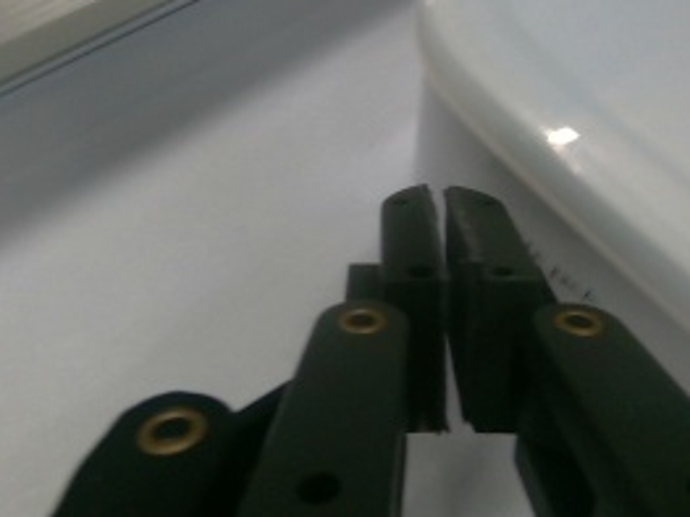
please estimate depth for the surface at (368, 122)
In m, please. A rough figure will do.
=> 0.16 m
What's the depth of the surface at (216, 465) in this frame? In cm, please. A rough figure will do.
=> 6 cm
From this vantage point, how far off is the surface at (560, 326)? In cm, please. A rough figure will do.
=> 7 cm
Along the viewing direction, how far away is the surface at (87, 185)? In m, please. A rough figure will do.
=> 0.15 m
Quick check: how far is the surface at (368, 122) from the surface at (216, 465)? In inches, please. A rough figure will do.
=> 5 in
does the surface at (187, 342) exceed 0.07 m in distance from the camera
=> Yes
